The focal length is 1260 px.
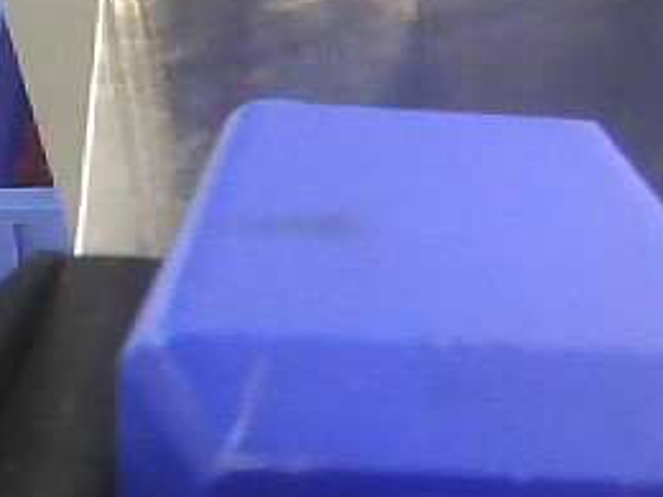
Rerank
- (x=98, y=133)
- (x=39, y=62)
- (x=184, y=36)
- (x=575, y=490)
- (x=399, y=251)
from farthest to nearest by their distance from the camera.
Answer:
(x=39, y=62)
(x=184, y=36)
(x=98, y=133)
(x=399, y=251)
(x=575, y=490)

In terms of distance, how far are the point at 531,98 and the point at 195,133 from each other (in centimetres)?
12.2

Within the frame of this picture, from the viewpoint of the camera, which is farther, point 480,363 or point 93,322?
point 93,322

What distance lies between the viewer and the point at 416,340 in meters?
0.08

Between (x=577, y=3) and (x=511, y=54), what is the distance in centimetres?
4.3

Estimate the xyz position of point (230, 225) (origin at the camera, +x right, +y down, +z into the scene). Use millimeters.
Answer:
(-8, -2, 98)

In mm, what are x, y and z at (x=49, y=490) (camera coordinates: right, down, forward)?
(-18, 15, 86)

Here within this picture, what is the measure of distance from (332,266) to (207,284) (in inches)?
0.41

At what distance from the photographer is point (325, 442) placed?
0.238 feet

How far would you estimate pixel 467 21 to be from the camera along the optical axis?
482 millimetres

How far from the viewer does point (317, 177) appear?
0.11m

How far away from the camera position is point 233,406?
7.4cm

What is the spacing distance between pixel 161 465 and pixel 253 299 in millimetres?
14

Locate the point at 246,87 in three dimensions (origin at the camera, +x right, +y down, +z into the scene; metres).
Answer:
(-0.032, -0.059, 0.460)

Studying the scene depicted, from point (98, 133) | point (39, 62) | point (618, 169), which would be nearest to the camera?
point (618, 169)

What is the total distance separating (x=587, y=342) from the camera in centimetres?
7.9

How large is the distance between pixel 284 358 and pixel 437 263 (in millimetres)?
20

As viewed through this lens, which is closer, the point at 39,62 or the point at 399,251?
the point at 399,251

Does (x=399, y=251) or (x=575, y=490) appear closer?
(x=575, y=490)

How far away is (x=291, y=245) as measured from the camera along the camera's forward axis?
0.10 metres

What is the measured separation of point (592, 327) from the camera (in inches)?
3.23

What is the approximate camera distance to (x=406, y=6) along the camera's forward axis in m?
0.49

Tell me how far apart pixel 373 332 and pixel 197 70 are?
0.40m
